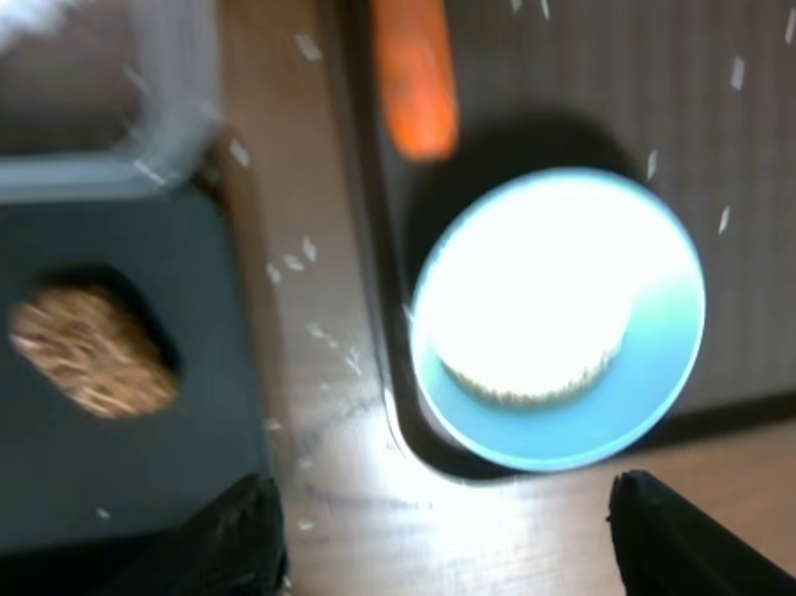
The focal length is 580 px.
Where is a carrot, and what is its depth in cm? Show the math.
Pixel: (410, 14)
Edge pixels: (378, 72), (450, 63)
Size in the image = sqrt((450 - 378)^2 + (72 - 63)^2) = 73 px
True size ≈ 2.7 cm
Distance from the camera = focal length * true size / size in the image = 580 * 2.7 / 73 = 21.5 cm
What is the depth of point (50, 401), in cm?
24.3
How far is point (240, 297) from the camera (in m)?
0.247
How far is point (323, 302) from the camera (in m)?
0.255
